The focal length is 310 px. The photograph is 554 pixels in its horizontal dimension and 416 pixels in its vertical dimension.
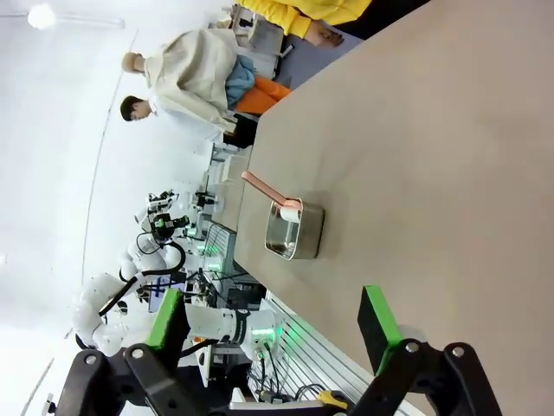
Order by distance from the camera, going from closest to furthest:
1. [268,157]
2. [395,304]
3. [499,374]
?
1. [499,374]
2. [395,304]
3. [268,157]

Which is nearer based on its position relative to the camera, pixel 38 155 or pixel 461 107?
pixel 461 107

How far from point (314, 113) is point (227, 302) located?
5.669ft

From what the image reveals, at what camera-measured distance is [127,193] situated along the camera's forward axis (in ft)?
14.230

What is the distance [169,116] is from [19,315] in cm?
463.2

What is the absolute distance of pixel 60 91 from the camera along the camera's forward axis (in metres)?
3.800

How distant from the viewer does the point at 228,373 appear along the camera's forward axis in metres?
2.298

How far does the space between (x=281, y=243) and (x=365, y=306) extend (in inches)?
25.19

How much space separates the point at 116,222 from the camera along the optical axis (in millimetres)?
4315

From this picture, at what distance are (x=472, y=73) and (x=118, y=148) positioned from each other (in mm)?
4767

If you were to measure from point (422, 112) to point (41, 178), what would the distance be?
516.2 centimetres

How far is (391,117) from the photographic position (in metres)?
0.481

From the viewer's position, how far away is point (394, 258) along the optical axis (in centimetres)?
42.4

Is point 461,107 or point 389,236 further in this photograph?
point 389,236

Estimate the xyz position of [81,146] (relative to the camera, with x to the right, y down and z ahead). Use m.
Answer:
(-2.955, -1.006, 4.024)

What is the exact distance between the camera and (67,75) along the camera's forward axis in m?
3.808

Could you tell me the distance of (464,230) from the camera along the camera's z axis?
32.2 cm

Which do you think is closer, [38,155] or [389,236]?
[389,236]

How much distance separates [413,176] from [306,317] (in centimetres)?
35.7

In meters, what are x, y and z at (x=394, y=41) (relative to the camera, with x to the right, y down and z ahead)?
(0.214, -0.319, 0.495)

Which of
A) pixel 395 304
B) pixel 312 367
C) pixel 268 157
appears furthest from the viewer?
pixel 268 157

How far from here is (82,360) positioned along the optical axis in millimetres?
83

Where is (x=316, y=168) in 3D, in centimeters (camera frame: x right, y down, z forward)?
(8.7, -10.3, 71.0)
